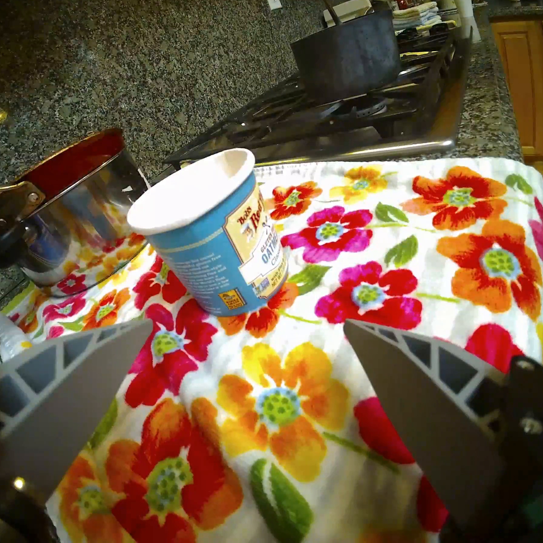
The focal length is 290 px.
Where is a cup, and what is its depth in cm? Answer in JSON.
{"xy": [205, 218], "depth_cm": 14.6}
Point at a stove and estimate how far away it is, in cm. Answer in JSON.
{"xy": [407, 116], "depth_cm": 27.4}
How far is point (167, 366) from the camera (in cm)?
17.4
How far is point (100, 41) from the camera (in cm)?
52.7
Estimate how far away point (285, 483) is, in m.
0.100
